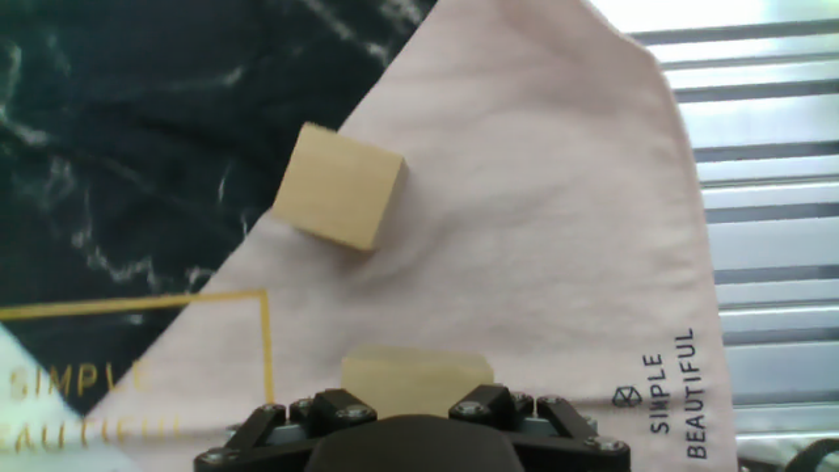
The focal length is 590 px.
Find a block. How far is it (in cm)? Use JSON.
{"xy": [345, 175], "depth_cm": 33.4}
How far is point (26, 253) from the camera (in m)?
0.40
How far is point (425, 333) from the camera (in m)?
0.39
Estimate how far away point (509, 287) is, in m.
0.39
